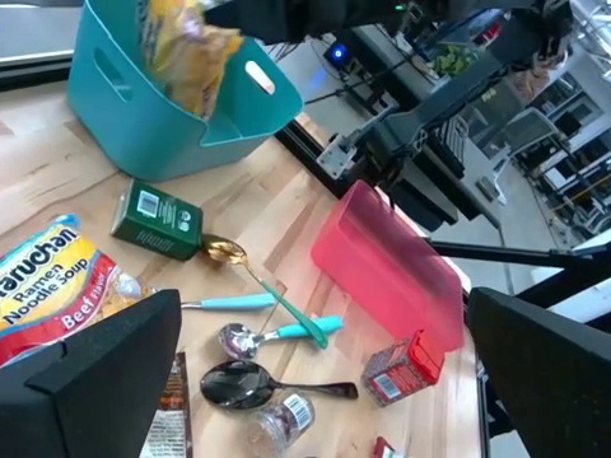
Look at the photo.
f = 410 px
Operator: How much up-down offset separates the dark spoon at x=238, y=386 from the TCP's approach line in the tool frame?
Robot: 20.3 cm down
Operator: How far from the camera would you say the gold spoon at x=222, y=248 is?
Robot: 45.3 cm
Operator: How much lateral travel brings the tool tip in line with the packet at x=54, y=286?
Robot: 17.6 cm to the left
